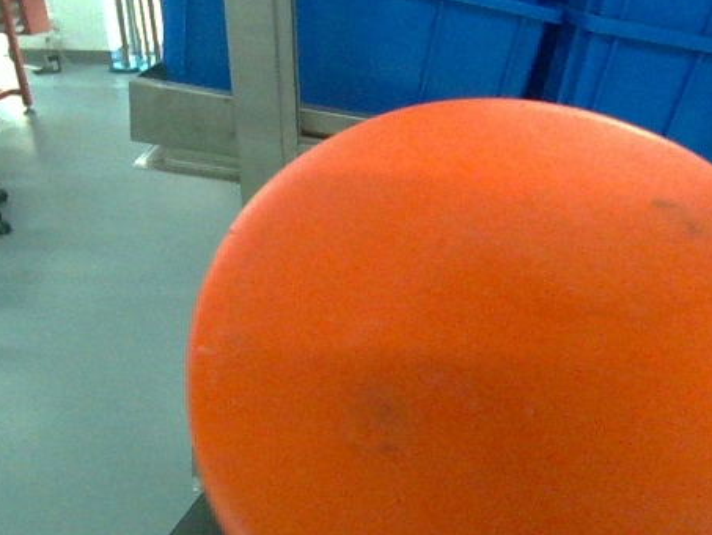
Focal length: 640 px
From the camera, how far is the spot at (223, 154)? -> Roughly 74 cm from the viewpoint.
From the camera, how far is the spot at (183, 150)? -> Roughly 76 cm from the viewpoint.
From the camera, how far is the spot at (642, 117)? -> Roughly 75 cm from the viewpoint.
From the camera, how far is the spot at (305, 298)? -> Roughly 7 cm from the viewpoint.
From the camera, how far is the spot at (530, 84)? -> Roughly 82 cm from the viewpoint.
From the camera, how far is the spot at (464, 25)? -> Roughly 76 cm from the viewpoint.
